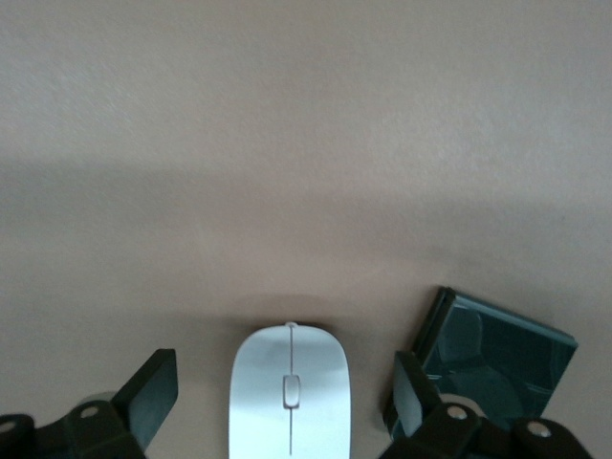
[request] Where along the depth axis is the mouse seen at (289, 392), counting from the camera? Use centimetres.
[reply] about 16.8 centimetres
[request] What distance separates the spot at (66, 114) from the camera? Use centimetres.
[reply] about 16.1 centimetres
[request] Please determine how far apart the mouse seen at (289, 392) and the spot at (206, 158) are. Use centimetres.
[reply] about 11.3 centimetres
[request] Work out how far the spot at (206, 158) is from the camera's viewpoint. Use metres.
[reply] about 0.168 metres
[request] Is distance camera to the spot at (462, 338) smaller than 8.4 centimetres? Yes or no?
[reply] no
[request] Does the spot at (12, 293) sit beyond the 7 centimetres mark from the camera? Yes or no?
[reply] yes
